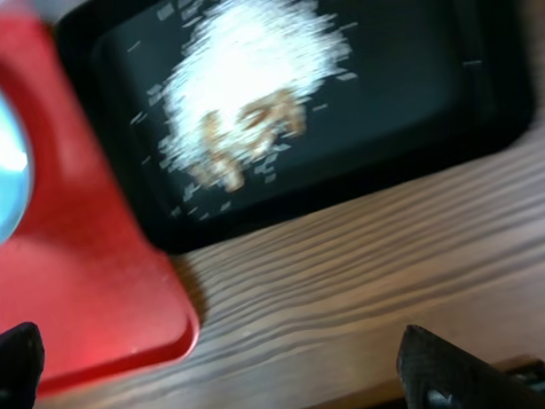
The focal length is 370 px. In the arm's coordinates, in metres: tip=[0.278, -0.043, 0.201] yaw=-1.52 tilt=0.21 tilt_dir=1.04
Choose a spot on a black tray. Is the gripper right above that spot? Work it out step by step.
Black tray: at (435, 107)
Where the gripper would land: (267, 168)
Error right in the picture ≈ 0.114 m
Error up in the picture ≈ 0.049 m
Picture right, in the arm's axes = (cos(yaw), sin(yaw)) = (cos(-1.52), sin(-1.52)) = (0.051, -0.999)
Picture up, in the arm's axes = (-sin(yaw), cos(yaw)) = (0.999, 0.051)
Move = error right × picture right + error up × picture up = 0.114 × (0.051, -0.999) + 0.049 × (0.999, 0.051) = (0.055, -0.111) m
Goal = tip + move = (0.278, -0.043) + (0.055, -0.111) = (0.333, -0.154) m
Distance to move = √(0.055² + (-0.111)²) = 0.124 m
Lined up (within 0.02 m)? 0.124 ≥ 0.02, so no
